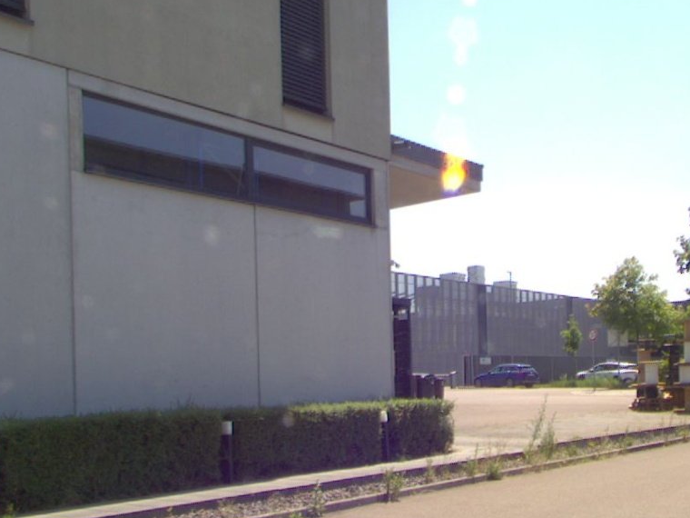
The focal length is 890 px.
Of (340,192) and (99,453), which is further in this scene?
(340,192)

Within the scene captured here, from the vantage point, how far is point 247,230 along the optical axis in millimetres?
12996

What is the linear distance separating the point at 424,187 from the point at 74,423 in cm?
960

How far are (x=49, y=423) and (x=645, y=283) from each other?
4272 centimetres

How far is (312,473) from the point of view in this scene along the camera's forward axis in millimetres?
11700

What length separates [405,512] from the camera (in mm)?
9555

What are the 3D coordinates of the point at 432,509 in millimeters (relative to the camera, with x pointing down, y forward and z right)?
(2668, 9634, 981)

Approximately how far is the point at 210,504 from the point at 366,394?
5605mm

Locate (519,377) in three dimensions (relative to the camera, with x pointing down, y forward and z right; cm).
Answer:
(693, 5335, 1072)

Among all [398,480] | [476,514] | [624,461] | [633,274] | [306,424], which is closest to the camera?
[476,514]

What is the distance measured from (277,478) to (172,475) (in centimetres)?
157

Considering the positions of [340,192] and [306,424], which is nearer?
[306,424]

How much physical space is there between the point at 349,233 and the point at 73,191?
4.90 metres

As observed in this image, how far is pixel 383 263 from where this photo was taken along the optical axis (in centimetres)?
1516

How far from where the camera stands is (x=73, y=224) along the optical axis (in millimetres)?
10962

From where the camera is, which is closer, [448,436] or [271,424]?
[271,424]

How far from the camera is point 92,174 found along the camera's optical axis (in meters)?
11.2

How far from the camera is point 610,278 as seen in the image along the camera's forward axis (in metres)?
47.9

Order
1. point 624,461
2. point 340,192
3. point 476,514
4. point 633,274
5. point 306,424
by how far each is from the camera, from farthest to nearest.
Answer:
point 633,274 > point 340,192 > point 624,461 > point 306,424 > point 476,514

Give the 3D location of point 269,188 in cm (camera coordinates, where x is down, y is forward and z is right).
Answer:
(-120, 1668, -135)

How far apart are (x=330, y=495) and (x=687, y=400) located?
18.5 metres

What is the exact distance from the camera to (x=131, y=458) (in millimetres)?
9720

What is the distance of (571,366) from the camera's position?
64.0m
